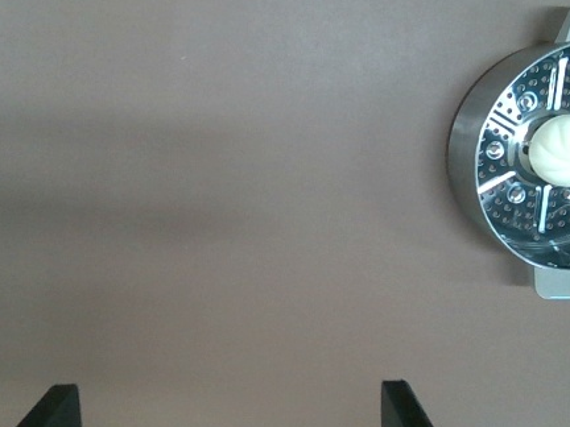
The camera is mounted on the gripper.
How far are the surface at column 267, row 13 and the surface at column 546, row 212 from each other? My estimate is 15.5 inches.
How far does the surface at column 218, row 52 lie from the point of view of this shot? Roughly 21.3 inches from the viewpoint.
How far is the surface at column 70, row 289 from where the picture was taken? 23.7 inches or so.
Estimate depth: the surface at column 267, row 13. I'd estimate 21.0 inches.
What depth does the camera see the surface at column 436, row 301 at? Approximately 24.6 inches.
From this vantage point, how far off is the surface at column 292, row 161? It's 22.6 inches away.
